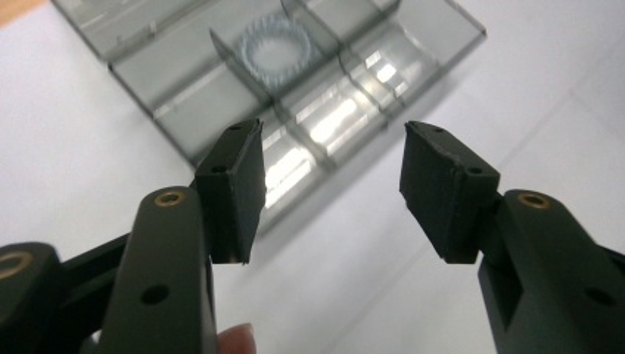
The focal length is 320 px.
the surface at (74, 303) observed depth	6.3 centimeters
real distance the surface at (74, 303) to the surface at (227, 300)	13.2 centimeters
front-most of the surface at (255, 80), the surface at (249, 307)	The surface at (249, 307)
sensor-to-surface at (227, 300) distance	18.6 centimeters
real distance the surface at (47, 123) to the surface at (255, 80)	13.5 centimeters
